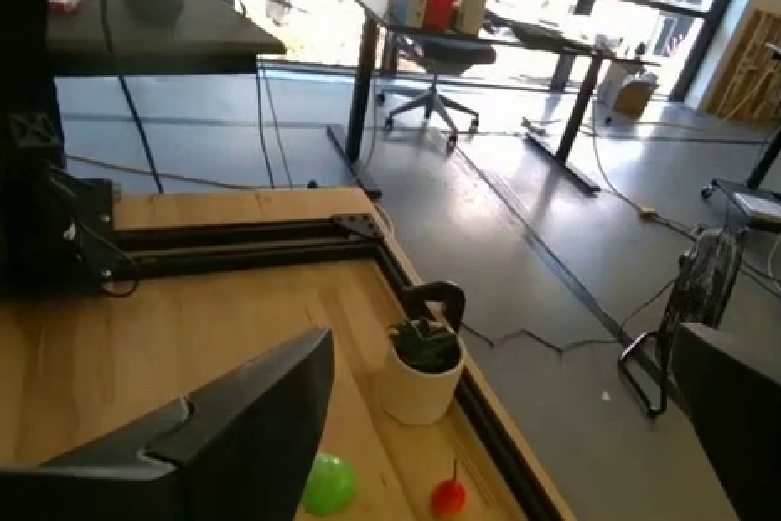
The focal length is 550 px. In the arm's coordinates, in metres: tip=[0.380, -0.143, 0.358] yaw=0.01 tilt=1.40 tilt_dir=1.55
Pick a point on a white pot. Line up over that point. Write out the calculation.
White pot: pixel (413, 392)
Going straight down, the gripper lands: below the picture
Gap right in the picture ≈ 0.005 m
Gap up in the picture ≈ 0.287 m
Picture right, in the arm's axes = (cos(yaw), sin(yaw)) = (cos(0.01), sin(0.01)) = (1.000, 0.010)
Picture up, in the arm's axes = (-sin(yaw), cos(yaw)) = (-0.010, 1.000)
Move = gap right × picture right + gap up × picture up = 0.005 × (1.000, 0.010) + 0.287 × (-0.010, 1.000) = (0.002, 0.287) m
New position = tip + move = (0.380, -0.143) + (0.002, 0.287) = (0.382, 0.144) m
Distance to move = √(0.002² + 0.287²) = 0.287 m
Already lined up (within 0.02 m)? 0.287 ≥ 0.02, so no
